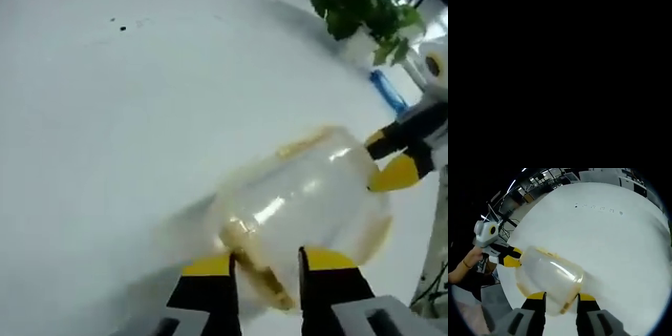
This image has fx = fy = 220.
Q1. please estimate depth for the point at (369, 175)
1: 7.3 inches
2: 3.7 inches
A1. 1: 7.3 inches

Q2. For this image, determine the depth of the point at (345, 111).
1: 8.1 inches
2: 14.8 inches
A2. 2: 14.8 inches

Q3. How far away does the point at (390, 25) sit from the point where this was shot?
1: 41.2 inches
2: 14.5 inches
3: 29.1 inches
4: 20.5 inches
A3. 2: 14.5 inches

Q4. Distance of the point at (428, 158) from the lens?
1: 12.9 inches
2: 20.4 inches
3: 8.2 inches
4: 5.2 inches
A4. 4: 5.2 inches

Q5. how far away is the point at (428, 158) from the point at (113, 201)
1: 17.4 inches
2: 10.6 inches
A5. 2: 10.6 inches

Q6. How far away from the viewer does the point at (137, 238) sit?
1: 38.3 inches
2: 11.6 inches
3: 6.4 inches
4: 21.1 inches
A6. 3: 6.4 inches

